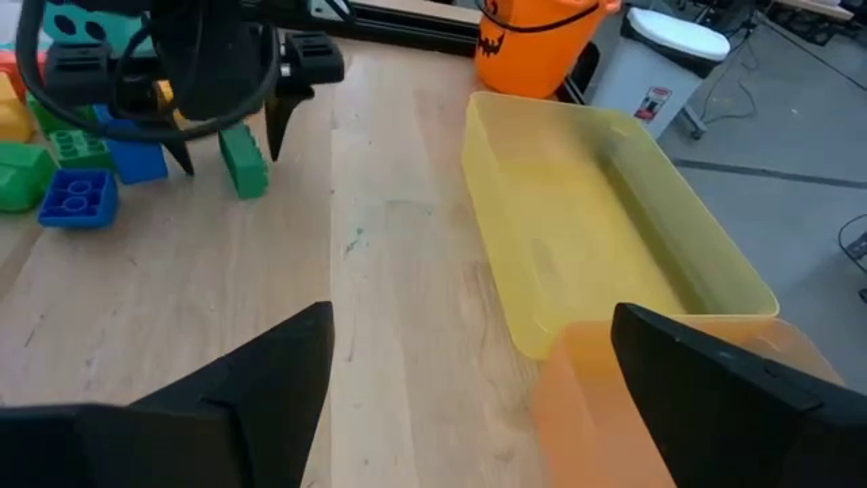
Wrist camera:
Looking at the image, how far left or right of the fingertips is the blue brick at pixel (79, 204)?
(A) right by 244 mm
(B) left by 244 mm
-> B
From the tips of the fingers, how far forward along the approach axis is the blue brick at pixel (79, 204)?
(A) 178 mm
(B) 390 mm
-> A
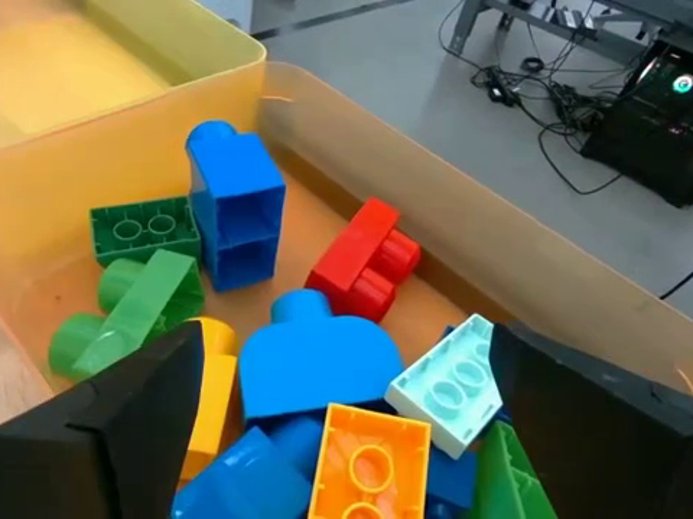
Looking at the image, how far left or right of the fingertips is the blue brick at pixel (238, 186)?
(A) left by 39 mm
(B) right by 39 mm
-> A
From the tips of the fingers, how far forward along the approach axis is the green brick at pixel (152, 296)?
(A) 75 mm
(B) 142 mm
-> A
